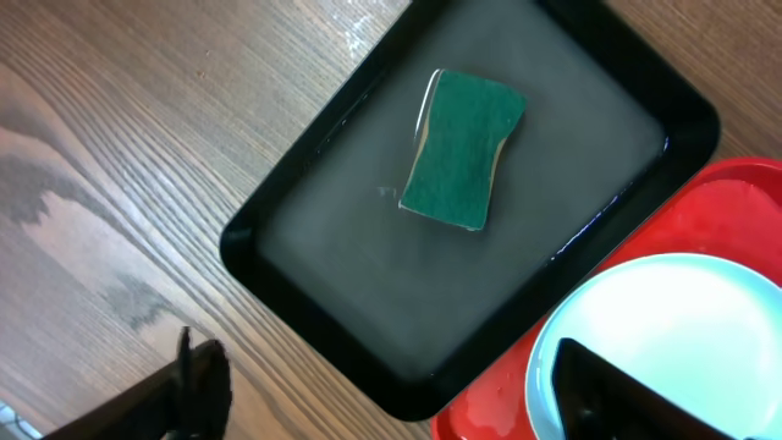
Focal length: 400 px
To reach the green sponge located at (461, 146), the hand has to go right.
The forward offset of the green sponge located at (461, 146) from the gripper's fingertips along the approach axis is 7 inches.
